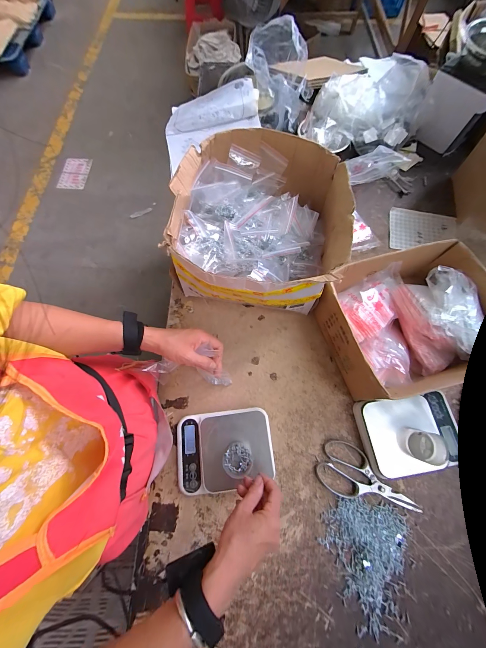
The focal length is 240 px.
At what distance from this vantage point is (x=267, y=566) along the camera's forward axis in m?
0.441

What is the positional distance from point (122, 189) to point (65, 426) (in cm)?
227.4

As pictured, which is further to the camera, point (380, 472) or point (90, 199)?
point (90, 199)

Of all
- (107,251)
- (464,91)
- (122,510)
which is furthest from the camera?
(107,251)

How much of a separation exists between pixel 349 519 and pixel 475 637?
9.92 inches

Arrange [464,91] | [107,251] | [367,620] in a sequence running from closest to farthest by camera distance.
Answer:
[367,620], [464,91], [107,251]

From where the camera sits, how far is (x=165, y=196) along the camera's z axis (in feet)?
6.318

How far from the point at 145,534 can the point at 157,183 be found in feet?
7.715

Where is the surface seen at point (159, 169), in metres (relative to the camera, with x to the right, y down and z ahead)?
(-0.768, -1.414, 2.179)

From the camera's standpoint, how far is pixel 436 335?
49.4 centimetres

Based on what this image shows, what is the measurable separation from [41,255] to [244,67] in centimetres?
186.0

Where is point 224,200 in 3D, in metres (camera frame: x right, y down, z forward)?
(-0.040, -0.259, 0.499)

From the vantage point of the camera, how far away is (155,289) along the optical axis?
180.7 centimetres

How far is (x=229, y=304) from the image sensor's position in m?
0.604

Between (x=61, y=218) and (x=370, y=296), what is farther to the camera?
(x=61, y=218)

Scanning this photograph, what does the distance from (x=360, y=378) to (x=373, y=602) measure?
1.289 ft

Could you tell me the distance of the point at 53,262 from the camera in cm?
178.9

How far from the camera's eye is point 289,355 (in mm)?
564

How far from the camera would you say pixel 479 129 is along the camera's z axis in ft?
2.434

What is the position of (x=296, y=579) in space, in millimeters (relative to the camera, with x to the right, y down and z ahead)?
(98, 472, 439)

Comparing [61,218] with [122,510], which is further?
[61,218]

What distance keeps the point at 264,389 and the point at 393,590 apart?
0.416m

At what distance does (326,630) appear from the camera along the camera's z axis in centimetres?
41.4
